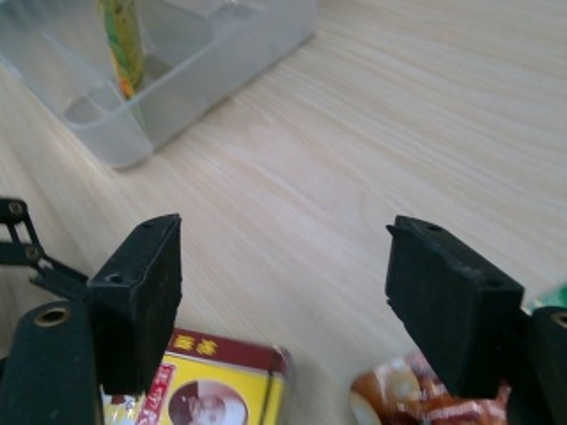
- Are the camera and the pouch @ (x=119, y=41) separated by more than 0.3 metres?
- No.
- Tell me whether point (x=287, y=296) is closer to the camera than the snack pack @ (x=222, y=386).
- No.
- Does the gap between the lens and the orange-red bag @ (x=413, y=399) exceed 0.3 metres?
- No.
